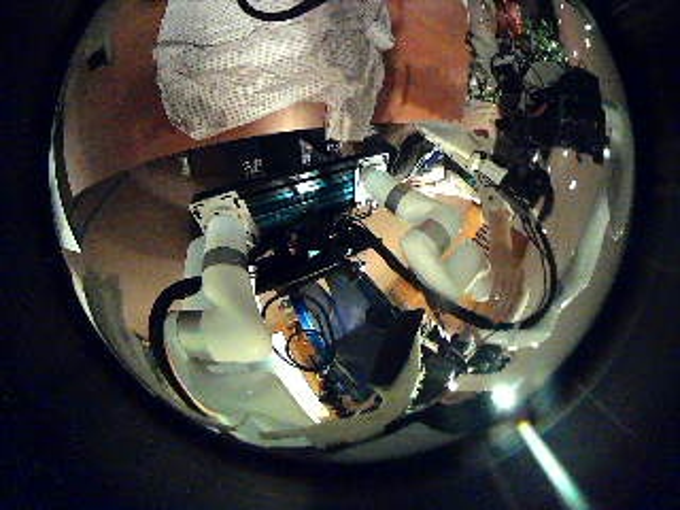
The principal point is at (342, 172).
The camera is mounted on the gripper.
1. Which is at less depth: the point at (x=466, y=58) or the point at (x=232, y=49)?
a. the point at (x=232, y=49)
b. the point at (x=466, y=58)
a
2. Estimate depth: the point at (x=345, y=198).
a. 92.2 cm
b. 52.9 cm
b
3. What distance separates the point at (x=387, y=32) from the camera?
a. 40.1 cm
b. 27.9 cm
b
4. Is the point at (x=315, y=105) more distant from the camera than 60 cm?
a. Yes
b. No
b
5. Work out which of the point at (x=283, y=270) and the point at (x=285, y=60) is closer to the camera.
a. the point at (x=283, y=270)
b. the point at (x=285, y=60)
b
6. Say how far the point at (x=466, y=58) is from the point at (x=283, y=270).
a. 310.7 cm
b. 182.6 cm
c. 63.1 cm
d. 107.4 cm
d
